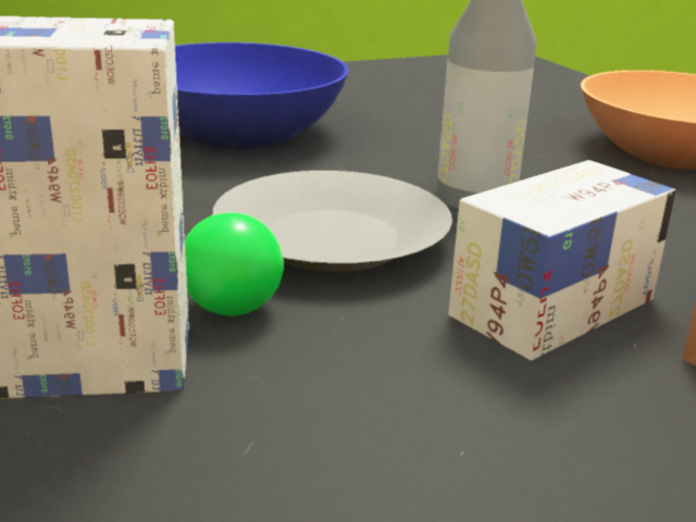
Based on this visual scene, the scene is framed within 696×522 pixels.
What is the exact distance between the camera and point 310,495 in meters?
0.35

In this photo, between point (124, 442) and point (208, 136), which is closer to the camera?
point (124, 442)

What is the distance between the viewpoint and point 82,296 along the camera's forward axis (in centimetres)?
38.6

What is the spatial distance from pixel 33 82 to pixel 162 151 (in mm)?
56

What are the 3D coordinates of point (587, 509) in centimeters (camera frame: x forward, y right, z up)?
(34.8, 9.8, -10.1)

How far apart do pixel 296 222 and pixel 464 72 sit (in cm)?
15.7

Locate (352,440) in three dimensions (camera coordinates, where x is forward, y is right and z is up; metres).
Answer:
(0.384, 0.002, -0.080)

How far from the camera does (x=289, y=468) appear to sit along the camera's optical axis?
36.6cm

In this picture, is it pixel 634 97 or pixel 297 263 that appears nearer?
pixel 297 263

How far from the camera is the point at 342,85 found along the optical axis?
0.74 metres

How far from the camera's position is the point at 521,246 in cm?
43.3

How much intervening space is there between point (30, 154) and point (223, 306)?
5.46 inches

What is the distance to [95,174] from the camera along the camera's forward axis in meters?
0.36

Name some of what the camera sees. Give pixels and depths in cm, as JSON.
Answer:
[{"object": "box", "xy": [54, 201], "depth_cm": 36.6}, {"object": "ball", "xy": [232, 263], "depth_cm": 44.8}, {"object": "bowl", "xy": [252, 75], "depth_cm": 84.1}]

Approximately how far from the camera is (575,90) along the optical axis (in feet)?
3.21

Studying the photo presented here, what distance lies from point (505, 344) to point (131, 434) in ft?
0.65

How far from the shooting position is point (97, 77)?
1.133 ft
